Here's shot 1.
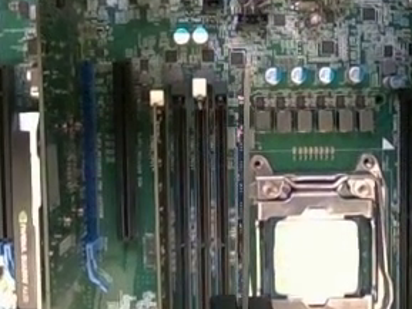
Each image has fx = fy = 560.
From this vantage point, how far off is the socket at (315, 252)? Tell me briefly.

Approximately 28.5 cm.

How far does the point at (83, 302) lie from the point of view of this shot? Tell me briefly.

29.4 cm.

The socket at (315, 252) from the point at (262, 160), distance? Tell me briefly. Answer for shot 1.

They're about 5.4 cm apart.

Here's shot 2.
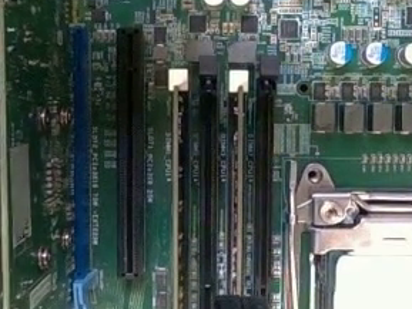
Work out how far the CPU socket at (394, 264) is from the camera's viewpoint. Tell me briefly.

The depth is 20.5 cm.

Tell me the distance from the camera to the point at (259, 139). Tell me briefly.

The point at (259, 139) sits about 20.5 cm away.

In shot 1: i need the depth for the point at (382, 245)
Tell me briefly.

The depth is 28.8 cm.

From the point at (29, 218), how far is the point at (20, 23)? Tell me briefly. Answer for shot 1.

Around 11.5 cm.

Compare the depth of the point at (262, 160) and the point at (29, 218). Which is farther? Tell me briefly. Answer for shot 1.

The point at (262, 160) is further away.

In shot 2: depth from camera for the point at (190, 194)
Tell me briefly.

The point at (190, 194) sits about 20.6 cm away.

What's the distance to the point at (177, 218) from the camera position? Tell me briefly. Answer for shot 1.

About 28.7 cm.

